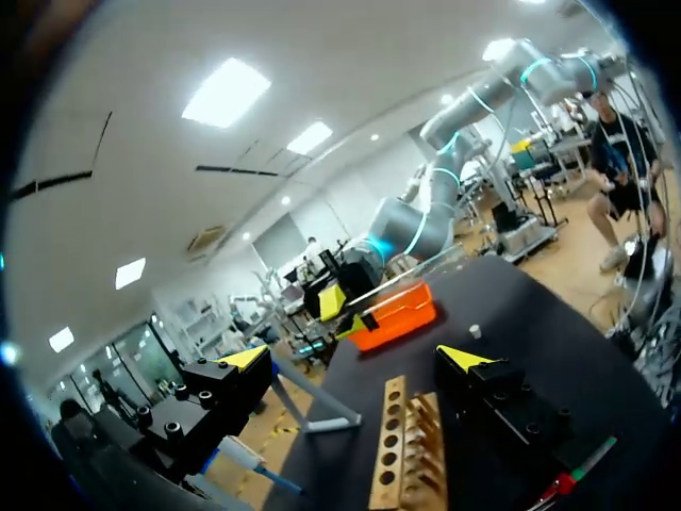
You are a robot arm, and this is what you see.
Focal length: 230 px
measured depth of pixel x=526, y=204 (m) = 2.22
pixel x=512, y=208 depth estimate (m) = 1.98
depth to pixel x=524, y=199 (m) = 2.26
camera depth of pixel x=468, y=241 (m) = 3.40
